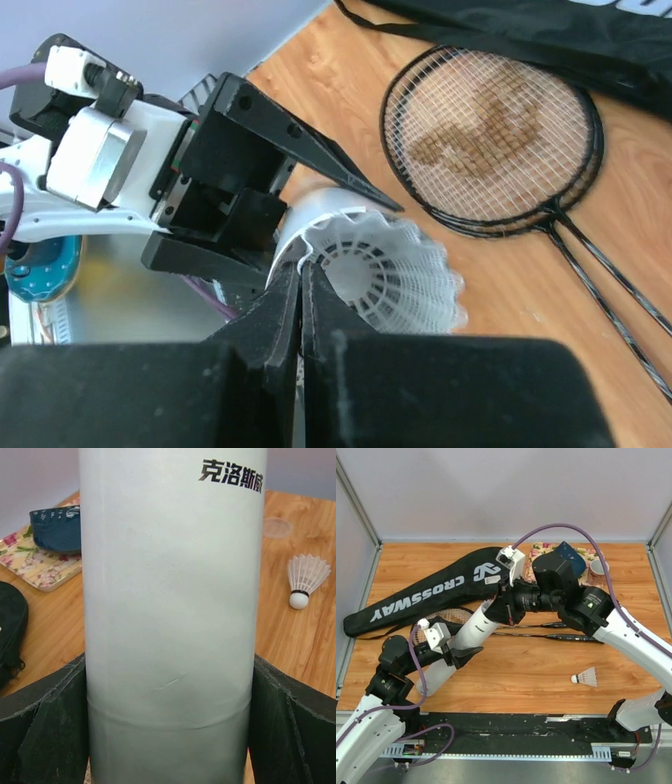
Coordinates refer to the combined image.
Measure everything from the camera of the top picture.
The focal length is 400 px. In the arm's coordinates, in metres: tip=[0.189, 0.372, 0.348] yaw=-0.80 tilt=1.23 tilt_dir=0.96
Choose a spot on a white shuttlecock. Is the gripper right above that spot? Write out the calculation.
White shuttlecock: pixel (379, 271)
Where the gripper would land: (446, 321)
Offset right in the image ≈ 0.026 m (measured parallel to the ground, though from here the point appears left of the landing spot)
Offset up in the image ≈ 0.003 m
Image right, in the arm's axes = (cos(yaw), sin(yaw)) = (cos(-0.80), sin(-0.80)) = (0.697, -0.717)
Image up, in the arm's axes = (-sin(yaw), cos(yaw)) = (0.717, 0.697)
Move = offset right × image right + offset up × image up = 0.026 × (0.697, -0.717) + 0.003 × (0.717, 0.697) = (0.020, -0.017) m
Target = tip + move = (0.189, 0.372) + (0.020, -0.017) = (0.209, 0.355) m
Distance to move = √(0.020² + (-0.017)²) = 0.026 m
Lined up (within 0.02 m)? 0.026 ≥ 0.02, so no
